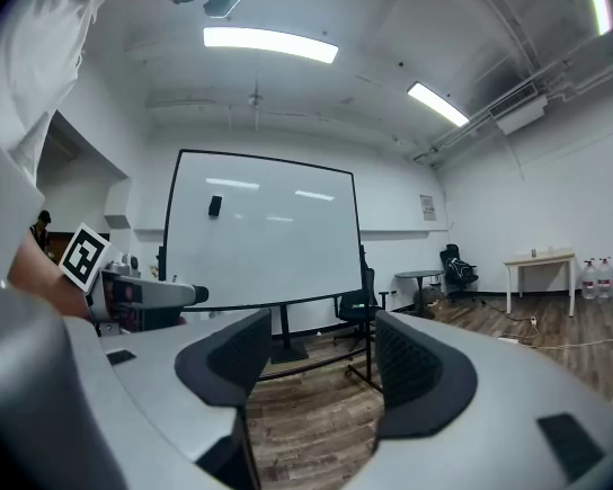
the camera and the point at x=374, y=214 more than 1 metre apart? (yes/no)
yes
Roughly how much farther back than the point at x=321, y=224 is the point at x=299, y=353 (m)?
about 0.76 metres
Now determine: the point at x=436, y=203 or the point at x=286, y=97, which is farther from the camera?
the point at x=436, y=203
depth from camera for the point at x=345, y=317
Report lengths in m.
about 1.81 metres
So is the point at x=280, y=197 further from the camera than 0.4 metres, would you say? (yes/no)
yes
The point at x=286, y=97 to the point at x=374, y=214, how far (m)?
about 2.37 metres
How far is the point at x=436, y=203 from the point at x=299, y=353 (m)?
about 4.12 metres
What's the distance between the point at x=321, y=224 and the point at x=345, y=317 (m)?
about 1.20 metres
